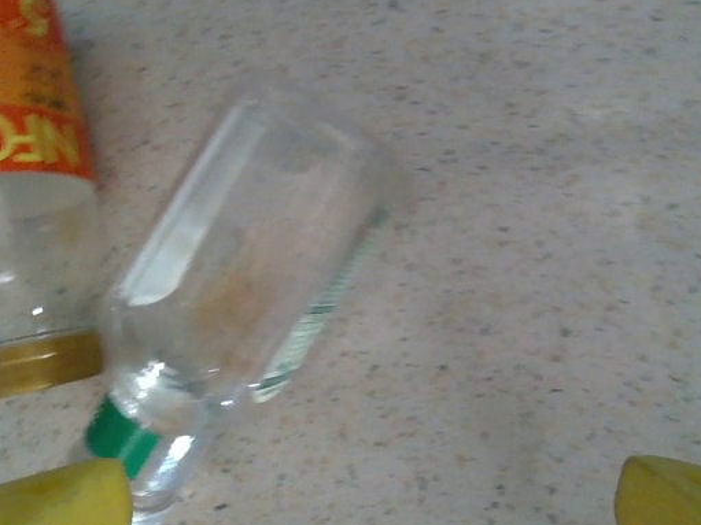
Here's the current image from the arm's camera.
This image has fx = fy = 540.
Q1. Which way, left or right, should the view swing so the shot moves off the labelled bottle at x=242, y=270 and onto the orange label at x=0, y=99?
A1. left

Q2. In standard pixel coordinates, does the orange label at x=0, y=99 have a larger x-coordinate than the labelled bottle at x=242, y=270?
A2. no

